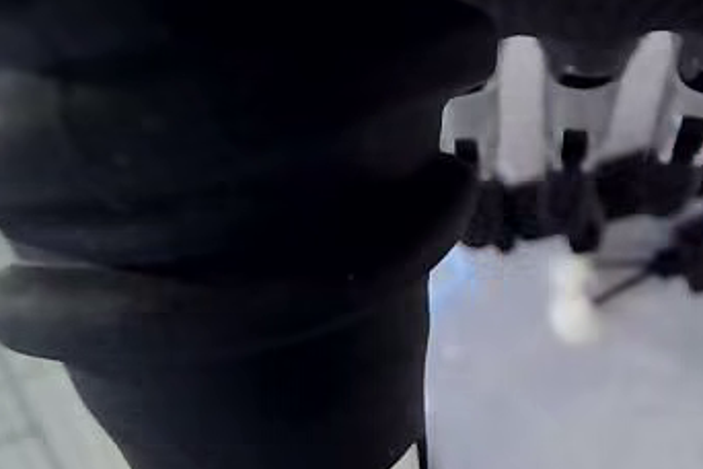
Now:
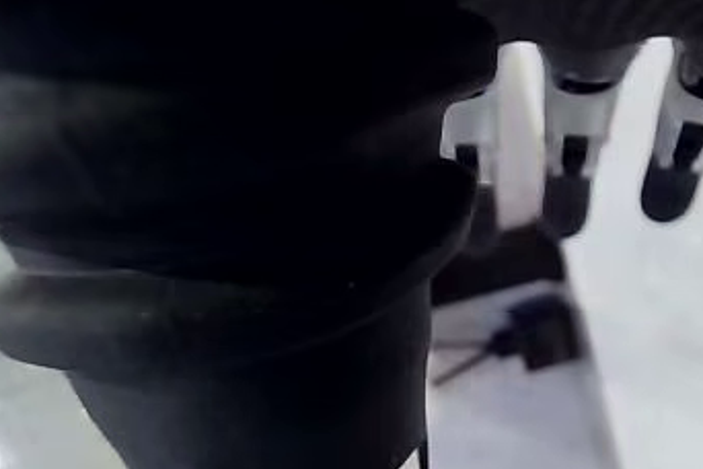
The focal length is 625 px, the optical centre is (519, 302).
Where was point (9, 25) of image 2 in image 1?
on the gripper
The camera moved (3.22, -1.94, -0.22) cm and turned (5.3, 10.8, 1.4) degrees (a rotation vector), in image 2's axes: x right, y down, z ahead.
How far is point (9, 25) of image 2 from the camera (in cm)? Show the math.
In image 1: it moves with the camera, so can't triangulate
Estimated depth ≈ 4.0 cm
